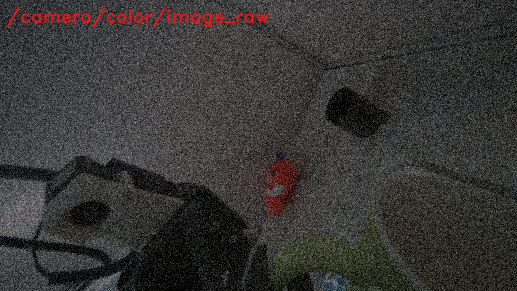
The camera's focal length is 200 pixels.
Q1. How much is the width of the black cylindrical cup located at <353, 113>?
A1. 3.1in

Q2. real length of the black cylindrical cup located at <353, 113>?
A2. 5.0in

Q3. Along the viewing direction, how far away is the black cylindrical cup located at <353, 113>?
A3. 17.1in

